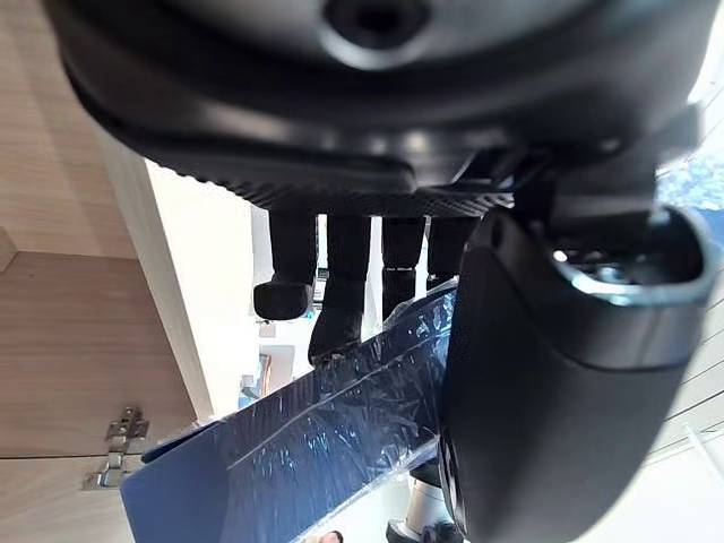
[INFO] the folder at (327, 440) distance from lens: 95 millimetres.
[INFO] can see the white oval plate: N.
